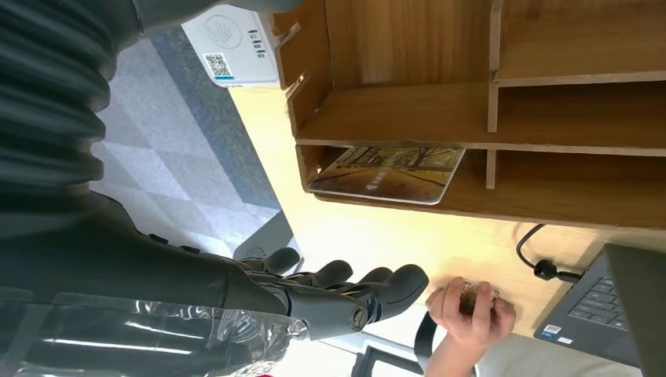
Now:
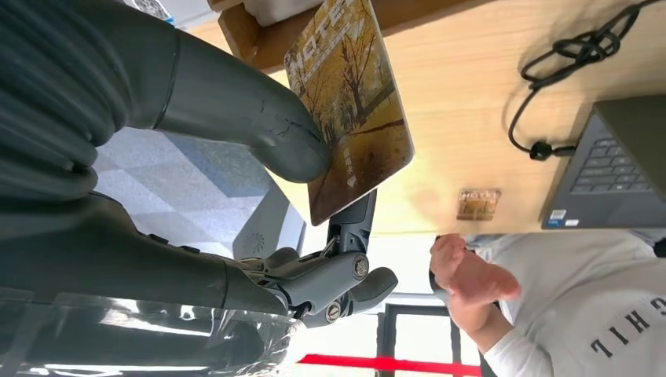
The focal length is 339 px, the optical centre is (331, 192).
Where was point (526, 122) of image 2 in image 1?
[537, 239]
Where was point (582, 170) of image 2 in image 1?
[583, 298]
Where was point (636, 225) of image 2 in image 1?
[632, 363]
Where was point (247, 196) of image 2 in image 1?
[262, 206]
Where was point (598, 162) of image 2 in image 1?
[599, 297]
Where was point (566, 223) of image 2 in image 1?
[559, 339]
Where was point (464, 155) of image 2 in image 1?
[471, 251]
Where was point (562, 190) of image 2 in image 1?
[560, 309]
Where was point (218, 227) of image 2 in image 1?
[226, 226]
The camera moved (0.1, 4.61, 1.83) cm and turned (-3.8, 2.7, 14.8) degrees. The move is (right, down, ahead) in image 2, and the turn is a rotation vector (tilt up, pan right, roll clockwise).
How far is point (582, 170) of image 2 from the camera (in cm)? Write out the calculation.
In image 1: (583, 298)
Lens distortion: small
Without the rotation = (583, 298) rotated by (3.8, -2.7, -14.8) degrees = (571, 209)
Parallax in y = 209 − 170 = 39 px
Pixels from centre = 209 − 192 = 17 px
Depth = (focal length × move down − pixels from centre × move ahead) / parallax = (339 × 4.61 − 17 × 1.83) / 39 = (1562.79 − 31.11) / 39 = 1531.68 / 39 = 39.3 cm
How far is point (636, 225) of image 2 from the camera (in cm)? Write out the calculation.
In image 1: (632, 363)
Lens distortion: small
Without the rotation = (632, 363) rotated by (3.8, -2.7, -14.8) degrees = (627, 255)
Parallax in y = 255 − 225 = 30 px
Pixels from centre = 255 − 192 = 63 px
Depth = (focal length × move down − pixels from centre × move ahead) / parallax = (339 × 4.61 − 63 × 1.83) / 30 = (1562.79 − 115.29) / 30 = 1447.5 / 30 = 48.2 cm
